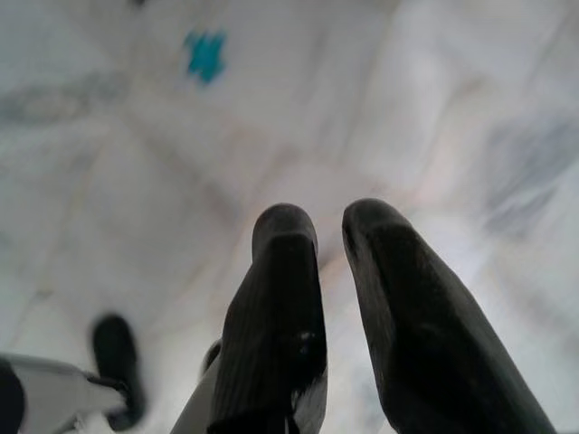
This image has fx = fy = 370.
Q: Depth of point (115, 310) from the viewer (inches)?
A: 26.1 inches
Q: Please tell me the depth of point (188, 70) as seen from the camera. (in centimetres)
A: 67.2 centimetres
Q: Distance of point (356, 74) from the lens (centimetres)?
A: 67.0 centimetres
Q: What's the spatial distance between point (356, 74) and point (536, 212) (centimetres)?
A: 41.0 centimetres
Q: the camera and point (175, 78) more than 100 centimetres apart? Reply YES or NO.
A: NO
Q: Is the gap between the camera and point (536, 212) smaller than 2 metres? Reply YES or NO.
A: YES
